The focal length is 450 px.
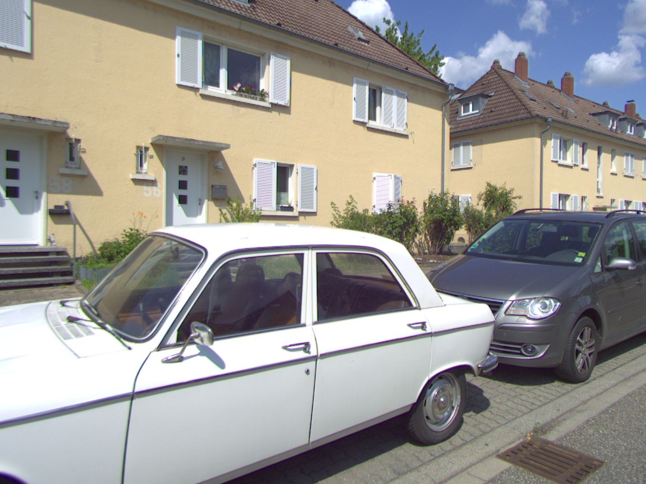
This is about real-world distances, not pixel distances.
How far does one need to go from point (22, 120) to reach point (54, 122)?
0.50 m

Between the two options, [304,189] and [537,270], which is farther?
[304,189]

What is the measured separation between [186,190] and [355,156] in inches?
217

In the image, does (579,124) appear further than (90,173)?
Yes

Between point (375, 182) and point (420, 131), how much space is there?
9.60 ft

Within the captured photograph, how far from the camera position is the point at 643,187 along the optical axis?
28.4 metres

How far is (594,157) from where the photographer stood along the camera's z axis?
2479 centimetres

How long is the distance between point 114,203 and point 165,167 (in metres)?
1.42

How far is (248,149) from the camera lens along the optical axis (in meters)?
12.1

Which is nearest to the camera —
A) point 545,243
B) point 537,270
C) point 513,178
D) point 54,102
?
point 537,270

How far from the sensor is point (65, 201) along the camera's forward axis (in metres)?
9.57

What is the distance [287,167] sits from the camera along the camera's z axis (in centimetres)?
1328

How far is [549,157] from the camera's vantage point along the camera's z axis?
22207 mm

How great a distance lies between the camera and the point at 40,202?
9.46m

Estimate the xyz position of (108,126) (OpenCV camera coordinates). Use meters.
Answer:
(-4.66, -2.44, 10.02)

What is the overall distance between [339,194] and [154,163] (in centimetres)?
558

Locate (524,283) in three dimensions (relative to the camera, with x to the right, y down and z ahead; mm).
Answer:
(1919, 378, 4258)

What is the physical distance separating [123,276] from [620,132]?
104 ft

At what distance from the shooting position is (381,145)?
15017 mm

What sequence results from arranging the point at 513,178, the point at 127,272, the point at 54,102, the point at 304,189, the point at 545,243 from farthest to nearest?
the point at 513,178, the point at 304,189, the point at 54,102, the point at 545,243, the point at 127,272

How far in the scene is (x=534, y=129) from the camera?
21.6m

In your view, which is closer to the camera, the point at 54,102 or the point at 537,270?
the point at 537,270

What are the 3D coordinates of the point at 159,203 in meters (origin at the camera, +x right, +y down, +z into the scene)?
(-3.81, -0.86, 10.76)
